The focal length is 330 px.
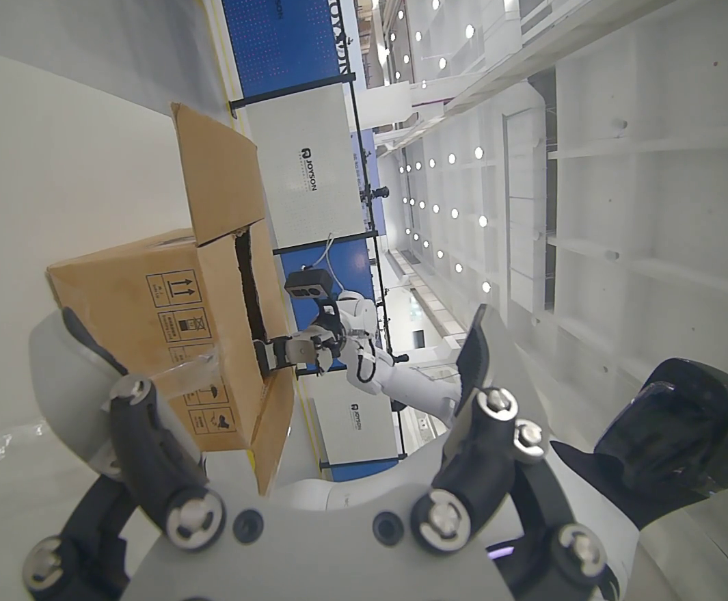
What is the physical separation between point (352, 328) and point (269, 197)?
2881 millimetres

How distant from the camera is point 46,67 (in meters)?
0.892

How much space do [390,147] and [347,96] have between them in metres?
4.247

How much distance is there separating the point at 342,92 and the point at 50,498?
324.6cm

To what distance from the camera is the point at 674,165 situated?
3.705m

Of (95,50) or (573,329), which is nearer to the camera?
(95,50)

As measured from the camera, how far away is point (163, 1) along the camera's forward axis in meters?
1.772

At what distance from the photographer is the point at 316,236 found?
10.652 feet

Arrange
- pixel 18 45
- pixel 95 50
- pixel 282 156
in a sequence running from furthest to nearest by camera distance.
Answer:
pixel 282 156 → pixel 95 50 → pixel 18 45

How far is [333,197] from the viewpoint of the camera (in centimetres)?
311.2

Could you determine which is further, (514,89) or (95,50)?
(514,89)

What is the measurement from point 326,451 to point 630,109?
5470 mm

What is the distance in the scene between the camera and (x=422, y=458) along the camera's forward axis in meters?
0.617

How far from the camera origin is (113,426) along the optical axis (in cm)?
6.6

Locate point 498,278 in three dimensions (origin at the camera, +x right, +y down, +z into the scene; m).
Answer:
(2.555, -0.419, 6.573)

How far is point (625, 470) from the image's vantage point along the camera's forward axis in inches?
21.05

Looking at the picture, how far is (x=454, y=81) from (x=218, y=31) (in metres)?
4.083

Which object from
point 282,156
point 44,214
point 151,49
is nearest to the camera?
point 44,214

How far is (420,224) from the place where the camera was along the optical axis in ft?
24.108

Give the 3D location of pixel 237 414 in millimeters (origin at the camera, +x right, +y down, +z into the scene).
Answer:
(-135, 123, 337)

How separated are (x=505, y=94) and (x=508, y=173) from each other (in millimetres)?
1218

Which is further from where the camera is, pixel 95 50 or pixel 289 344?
pixel 95 50

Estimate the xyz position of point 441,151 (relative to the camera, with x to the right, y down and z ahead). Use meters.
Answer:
(1.609, -3.081, 6.919)
